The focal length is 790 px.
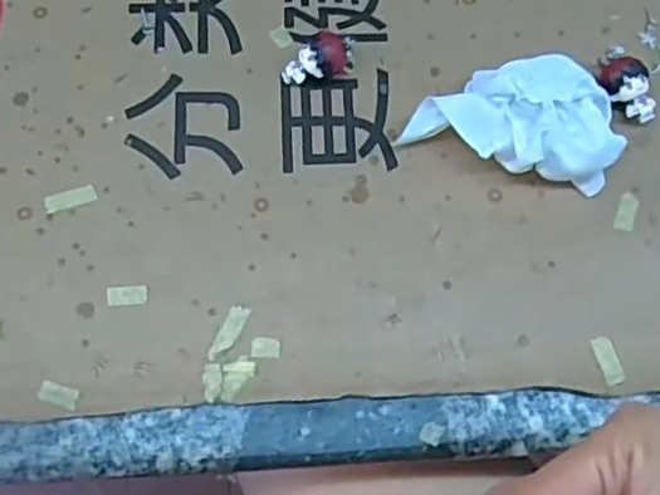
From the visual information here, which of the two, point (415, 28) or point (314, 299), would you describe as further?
point (415, 28)

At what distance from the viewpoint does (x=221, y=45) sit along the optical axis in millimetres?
359

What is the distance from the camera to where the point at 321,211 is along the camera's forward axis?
0.332m

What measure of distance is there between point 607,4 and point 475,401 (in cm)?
19.8

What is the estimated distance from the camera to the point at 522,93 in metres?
0.331

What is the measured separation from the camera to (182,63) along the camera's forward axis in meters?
0.355

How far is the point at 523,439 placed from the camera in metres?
0.312

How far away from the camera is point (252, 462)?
1.009 ft

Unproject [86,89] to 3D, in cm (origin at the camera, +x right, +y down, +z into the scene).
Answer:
(-10.9, -7.0, 34.8)

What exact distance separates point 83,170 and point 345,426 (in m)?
0.154

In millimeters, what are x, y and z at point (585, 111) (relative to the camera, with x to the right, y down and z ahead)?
(104, -55, 324)

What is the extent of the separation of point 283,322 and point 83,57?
153 mm

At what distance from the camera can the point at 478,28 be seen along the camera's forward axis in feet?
1.201

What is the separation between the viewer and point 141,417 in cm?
31.0

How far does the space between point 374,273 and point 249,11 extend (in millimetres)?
139

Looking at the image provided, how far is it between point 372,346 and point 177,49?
0.530 ft

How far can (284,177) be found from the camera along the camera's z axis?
337mm

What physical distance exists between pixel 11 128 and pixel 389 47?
17.2 centimetres

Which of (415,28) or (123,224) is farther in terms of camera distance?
(415,28)

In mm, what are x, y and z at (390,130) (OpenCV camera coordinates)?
(26, -51, 346)
